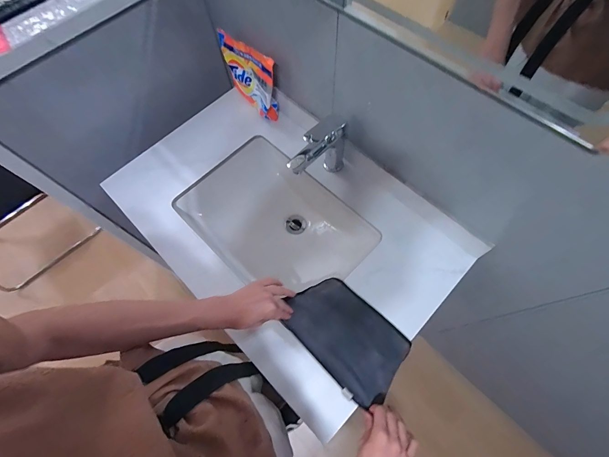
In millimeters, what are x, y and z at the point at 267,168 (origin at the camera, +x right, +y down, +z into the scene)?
(-100, -165, 848)

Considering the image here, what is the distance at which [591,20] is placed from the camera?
69.1 cm

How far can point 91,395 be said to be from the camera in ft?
0.94

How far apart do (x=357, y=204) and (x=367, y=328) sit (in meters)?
0.30

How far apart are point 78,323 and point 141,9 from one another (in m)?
0.66

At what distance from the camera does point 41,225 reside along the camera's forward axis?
1.56m

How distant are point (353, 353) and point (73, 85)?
832 millimetres

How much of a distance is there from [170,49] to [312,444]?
1475 mm

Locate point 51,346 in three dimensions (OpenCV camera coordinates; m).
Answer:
(-0.308, 0.143, 0.377)

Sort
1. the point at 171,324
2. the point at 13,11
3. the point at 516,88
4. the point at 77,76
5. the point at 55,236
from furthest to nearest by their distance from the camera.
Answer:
the point at 55,236
the point at 516,88
the point at 77,76
the point at 13,11
the point at 171,324

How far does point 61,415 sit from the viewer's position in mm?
256

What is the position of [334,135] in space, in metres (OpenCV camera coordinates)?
(0.064, -0.198, 0.660)

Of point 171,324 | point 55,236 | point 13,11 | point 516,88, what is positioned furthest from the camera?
point 55,236

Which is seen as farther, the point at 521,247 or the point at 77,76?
the point at 77,76

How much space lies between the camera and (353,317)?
2.021 ft

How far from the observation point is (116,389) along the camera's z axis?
0.31 meters

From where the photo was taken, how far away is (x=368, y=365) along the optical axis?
0.58m

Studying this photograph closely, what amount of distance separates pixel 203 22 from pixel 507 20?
768mm

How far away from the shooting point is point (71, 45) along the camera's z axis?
2.011 feet

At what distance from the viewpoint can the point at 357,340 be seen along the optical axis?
0.60m

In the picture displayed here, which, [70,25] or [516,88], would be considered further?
[516,88]

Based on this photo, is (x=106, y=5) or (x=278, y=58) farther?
(x=278, y=58)

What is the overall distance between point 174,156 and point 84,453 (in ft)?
2.20
